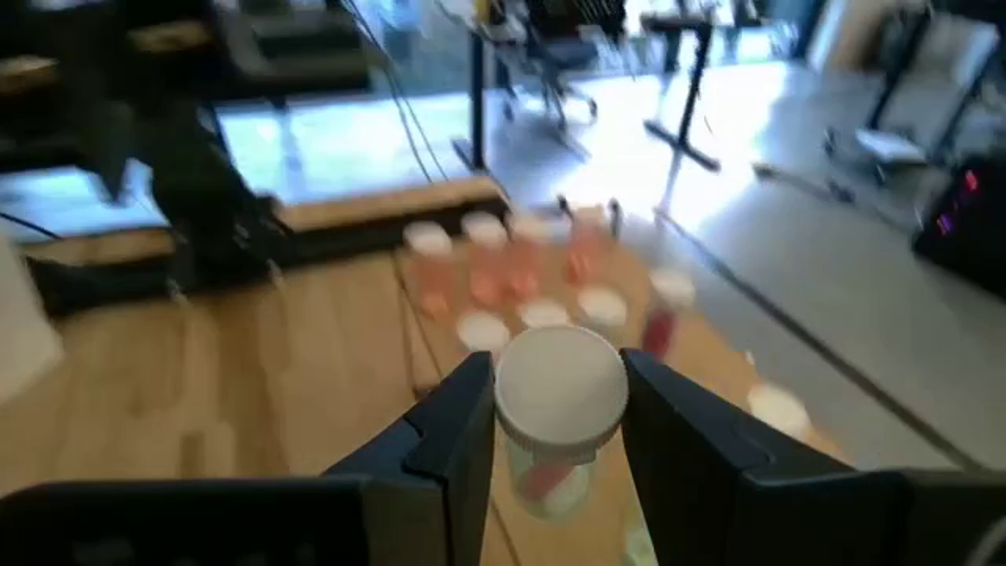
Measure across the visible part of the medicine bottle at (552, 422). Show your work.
True span ~ 2.1 cm
Edge pixels: (499, 422), (620, 422)
Span in pixels = 620 - 499 = 121 px
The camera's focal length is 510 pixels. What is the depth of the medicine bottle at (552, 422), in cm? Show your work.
Depth = focal length * true span / span in pixels = 510 * 2.1 / 121 = 8.9 cm
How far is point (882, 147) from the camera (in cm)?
295.8
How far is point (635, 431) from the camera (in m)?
0.090
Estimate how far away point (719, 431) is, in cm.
6.9
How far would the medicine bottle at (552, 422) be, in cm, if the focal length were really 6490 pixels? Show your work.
Depth = focal length * true span / span in pixels = 6490 * 2.1 / 121 = 112.6 cm
